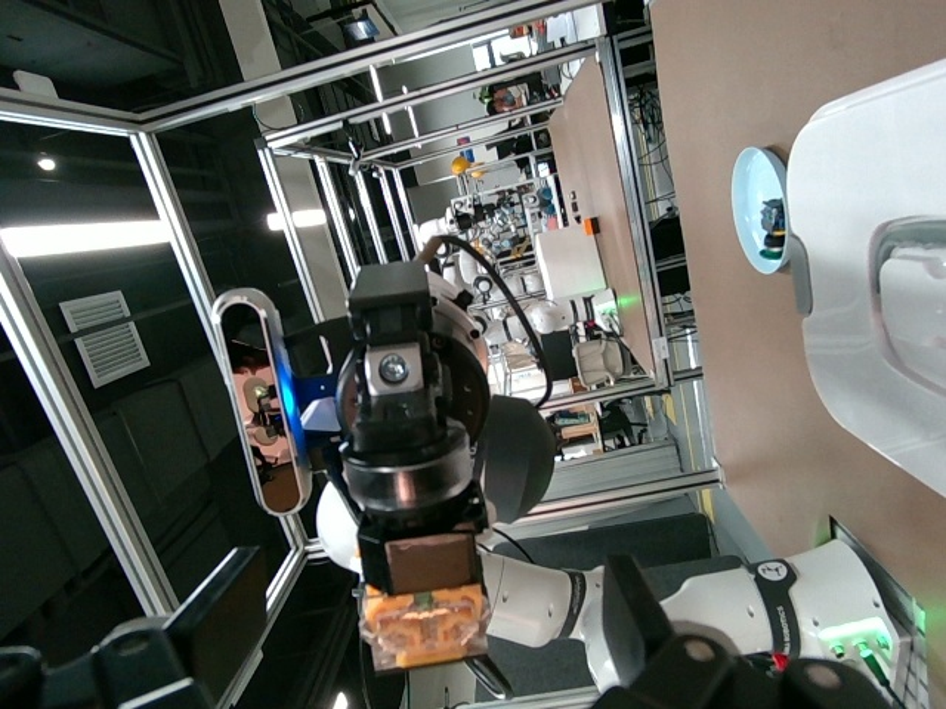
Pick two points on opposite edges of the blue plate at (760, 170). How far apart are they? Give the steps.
True size ≈ 17.7 cm
Edge pixels: (760, 148), (760, 271)
Size in the image = 271 - 148 = 123 px
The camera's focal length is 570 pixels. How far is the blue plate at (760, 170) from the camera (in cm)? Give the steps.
Depth = focal length * true size / size in the image = 570 * 17.7 / 123 = 82.0 cm
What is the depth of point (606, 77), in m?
1.90
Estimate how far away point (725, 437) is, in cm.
132.3
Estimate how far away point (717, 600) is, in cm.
77.6
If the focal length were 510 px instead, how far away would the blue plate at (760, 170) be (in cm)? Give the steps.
Depth = focal length * true size / size in the image = 510 * 17.7 / 123 = 73.4 cm
